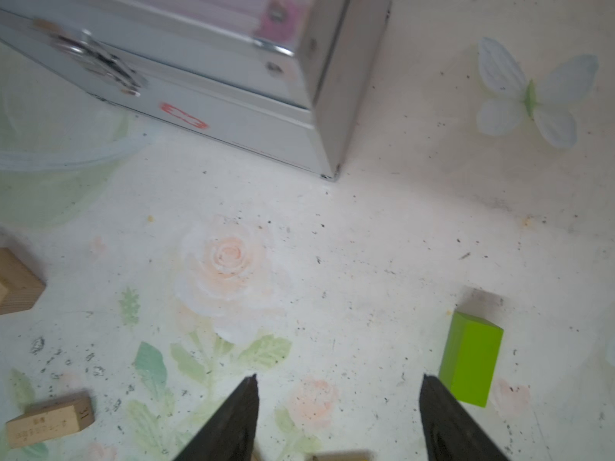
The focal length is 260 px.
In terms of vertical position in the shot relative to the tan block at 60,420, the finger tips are further up.
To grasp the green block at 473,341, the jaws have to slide right.
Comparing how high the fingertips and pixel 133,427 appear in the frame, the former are higher.
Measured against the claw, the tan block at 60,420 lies left.
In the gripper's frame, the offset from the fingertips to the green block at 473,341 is 10.8 centimetres to the right, 6.8 centimetres down and 8.7 centimetres forward.
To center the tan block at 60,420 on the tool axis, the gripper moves 26.3 centimetres to the left and 16.1 centimetres down.
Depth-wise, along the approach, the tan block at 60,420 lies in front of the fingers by 8.9 centimetres.
